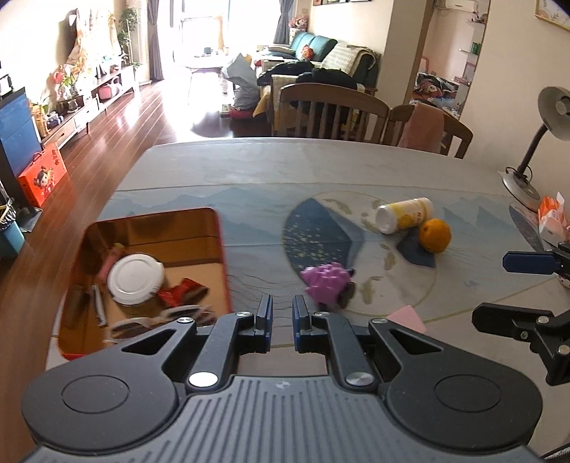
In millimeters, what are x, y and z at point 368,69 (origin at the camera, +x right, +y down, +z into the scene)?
(679, -1309, 1705)

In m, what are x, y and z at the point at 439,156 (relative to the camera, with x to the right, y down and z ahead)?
(0.449, -0.233, 0.641)

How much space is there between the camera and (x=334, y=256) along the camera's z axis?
36.0 centimetres

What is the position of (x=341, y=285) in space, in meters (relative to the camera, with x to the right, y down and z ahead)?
(0.064, 0.051, 0.279)

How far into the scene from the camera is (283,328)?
282mm

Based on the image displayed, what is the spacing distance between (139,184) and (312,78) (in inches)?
63.24

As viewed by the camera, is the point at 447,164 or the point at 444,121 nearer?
the point at 447,164

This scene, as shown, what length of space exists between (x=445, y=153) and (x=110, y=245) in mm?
1278

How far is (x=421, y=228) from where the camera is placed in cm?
37.1

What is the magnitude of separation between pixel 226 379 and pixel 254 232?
32.2 centimetres

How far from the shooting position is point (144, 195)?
1.377 feet

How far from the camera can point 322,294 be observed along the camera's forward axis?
27.8 centimetres

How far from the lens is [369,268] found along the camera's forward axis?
350 mm

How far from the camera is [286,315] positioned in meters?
0.29

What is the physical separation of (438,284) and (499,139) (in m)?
0.99

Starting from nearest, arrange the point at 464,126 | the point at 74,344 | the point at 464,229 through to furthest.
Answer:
the point at 74,344
the point at 464,229
the point at 464,126

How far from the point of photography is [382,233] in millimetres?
399

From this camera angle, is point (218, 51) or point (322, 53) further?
point (218, 51)

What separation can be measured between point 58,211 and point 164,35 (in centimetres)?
367.7

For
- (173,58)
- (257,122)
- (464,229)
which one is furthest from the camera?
(173,58)

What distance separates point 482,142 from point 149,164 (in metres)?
1.30

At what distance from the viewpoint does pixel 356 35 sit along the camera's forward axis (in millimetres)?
1935

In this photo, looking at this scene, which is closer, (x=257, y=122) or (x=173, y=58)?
(x=257, y=122)
